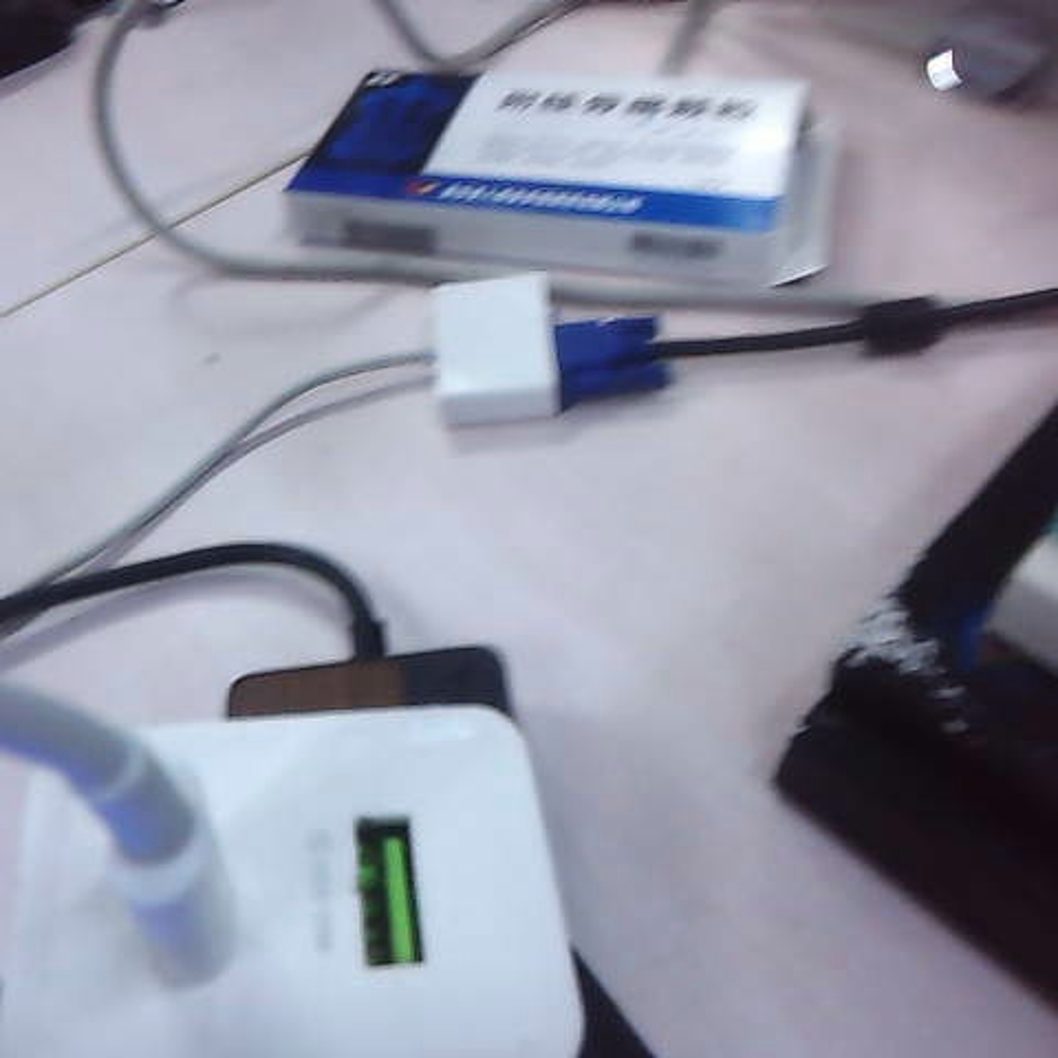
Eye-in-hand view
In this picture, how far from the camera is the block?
8.1cm.
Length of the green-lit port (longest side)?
1.1cm.
